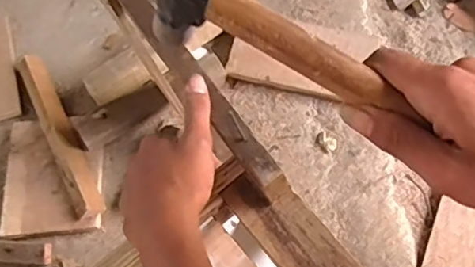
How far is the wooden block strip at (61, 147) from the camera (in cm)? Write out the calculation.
Edge pixels: (30, 54), (97, 216)
Actual size ≈ 27.6 cm
Size in pixels = √((97 − 30)² + (216 − 54)²) = 175 px
Focal length ≈ 570 px
Depth = focal length × actual size ÷ size in pixels = 570 × 27.6 ÷ 175 = 89.9 cm
